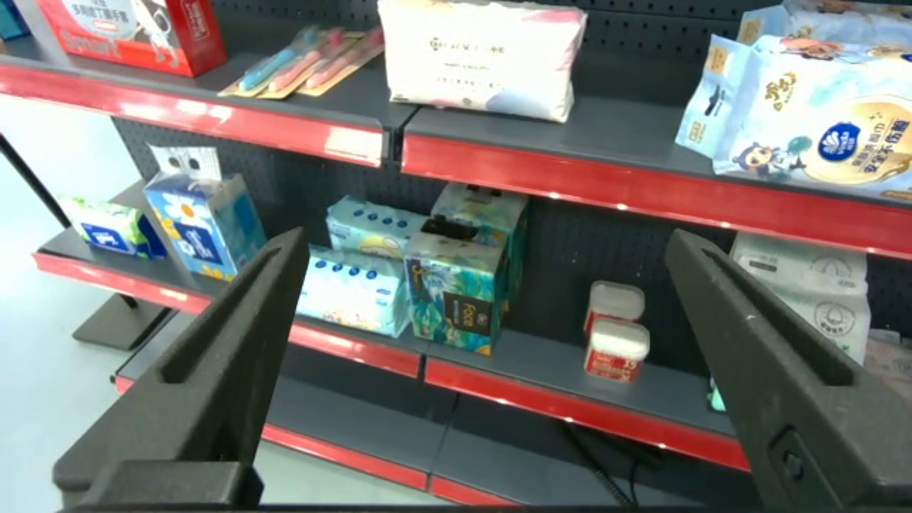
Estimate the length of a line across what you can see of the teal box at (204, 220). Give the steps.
Physical span ≈ 15.0 cm
Edges: (171, 239), (248, 197)
Apparent span = √((248 − 171)² + (239 − 197)²) = 88 px
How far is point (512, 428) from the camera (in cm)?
100.7
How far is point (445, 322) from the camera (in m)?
0.71
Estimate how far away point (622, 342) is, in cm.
67.4
